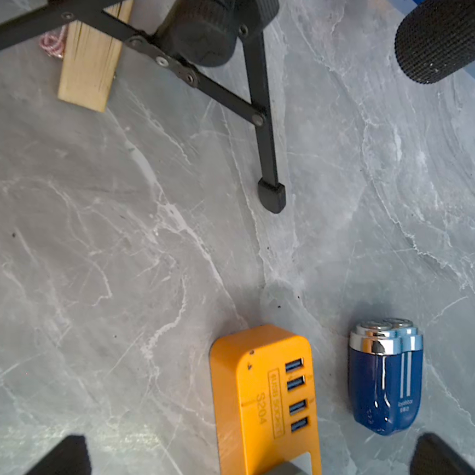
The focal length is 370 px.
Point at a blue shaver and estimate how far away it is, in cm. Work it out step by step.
Pixel: (386, 378)
Edges: (347, 376), (422, 377)
Span in the image = √((422 − 347)² + (377 − 376)²) = 75 px
Real span ≈ 5.3 cm
Distance = focal length × real span / span in the image = 370 × 5.3 / 75 = 26.1 cm
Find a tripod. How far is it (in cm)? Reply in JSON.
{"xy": [252, 93], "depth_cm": 16.2}
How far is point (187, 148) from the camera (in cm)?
20.2
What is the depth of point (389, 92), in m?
0.289
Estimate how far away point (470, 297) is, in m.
0.348
